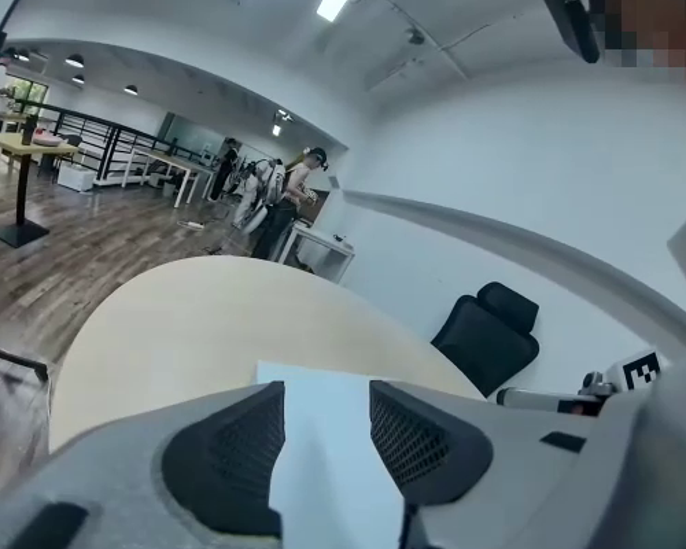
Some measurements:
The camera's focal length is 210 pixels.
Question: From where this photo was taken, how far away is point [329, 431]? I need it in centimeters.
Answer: Around 17.8 centimeters

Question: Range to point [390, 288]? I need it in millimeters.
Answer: Around 1853 millimeters

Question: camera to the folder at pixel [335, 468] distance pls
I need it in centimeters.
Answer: Around 14.2 centimeters

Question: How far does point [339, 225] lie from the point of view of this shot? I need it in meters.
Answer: Around 3.110 meters

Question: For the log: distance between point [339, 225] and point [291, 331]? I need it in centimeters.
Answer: Around 283.1 centimeters

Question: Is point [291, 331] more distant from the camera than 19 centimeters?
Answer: Yes

